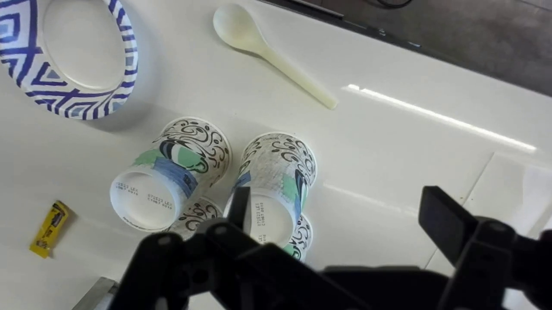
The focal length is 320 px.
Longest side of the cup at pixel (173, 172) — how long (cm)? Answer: close to 13.3 cm
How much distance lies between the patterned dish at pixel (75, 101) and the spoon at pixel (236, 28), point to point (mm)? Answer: It comes to 192 mm.
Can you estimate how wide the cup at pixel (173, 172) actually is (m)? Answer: It's about 0.063 m across.
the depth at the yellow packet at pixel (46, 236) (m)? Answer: It's 0.447 m away.
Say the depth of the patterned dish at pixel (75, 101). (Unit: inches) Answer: That's 13.4 in.
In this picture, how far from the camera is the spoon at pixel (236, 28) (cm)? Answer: Its depth is about 30.6 cm.
